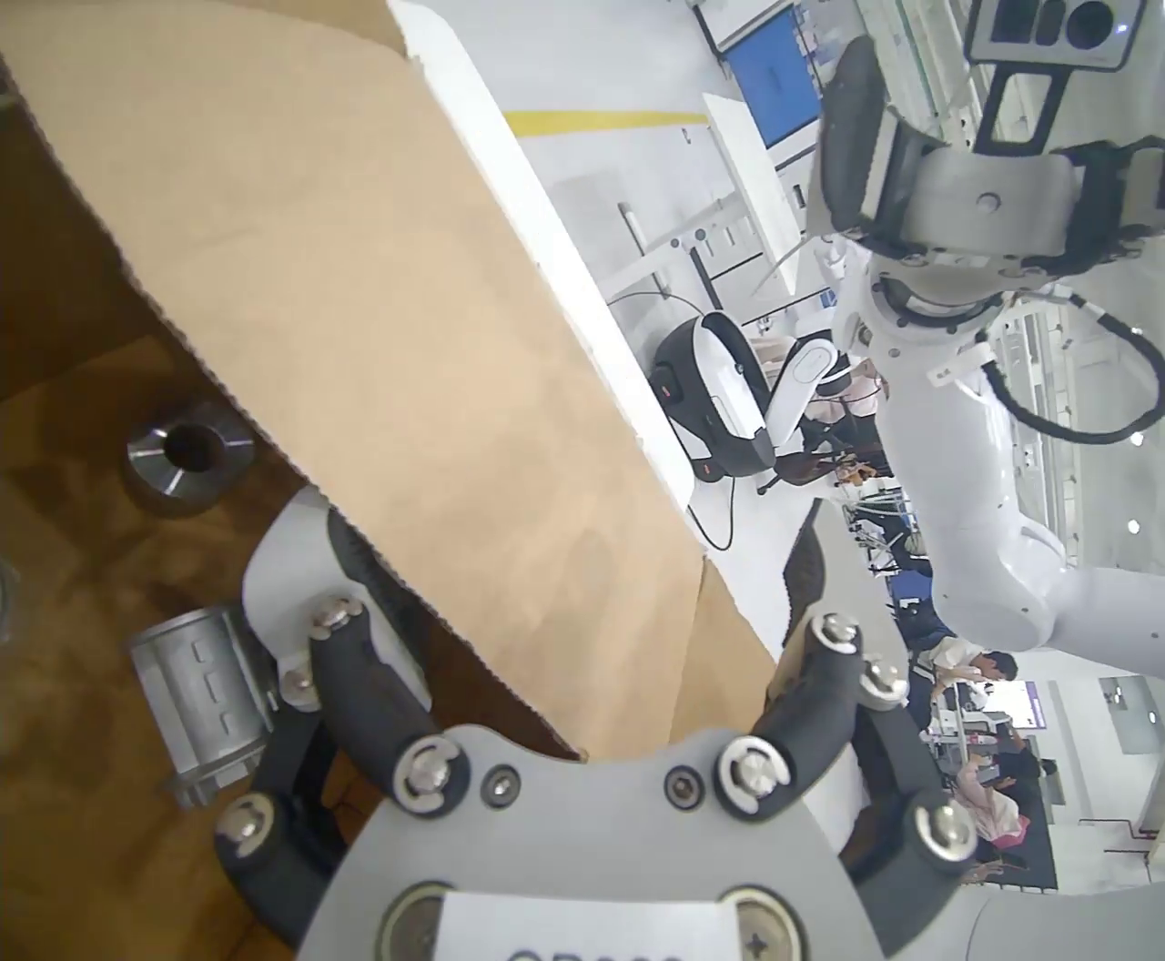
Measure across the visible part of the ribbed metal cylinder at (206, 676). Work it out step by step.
Physical size ≈ 6.1 cm
Edges: (185, 613), (241, 779)
Size in pixels = √((241 − 185)² + (779 − 613)²) = 175 px
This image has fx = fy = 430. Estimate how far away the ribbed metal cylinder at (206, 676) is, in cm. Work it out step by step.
Distance from the camera = focal length × physical size ÷ size in pixels = 430 × 6.1 ÷ 175 = 15.0 cm
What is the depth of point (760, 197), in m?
1.238
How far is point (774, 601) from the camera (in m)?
2.501
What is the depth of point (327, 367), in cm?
9.7
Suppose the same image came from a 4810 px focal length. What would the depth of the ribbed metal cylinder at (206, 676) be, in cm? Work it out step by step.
Distance from the camera = focal length × physical size ÷ size in pixels = 4810 × 6.1 ÷ 175 = 167.7 cm
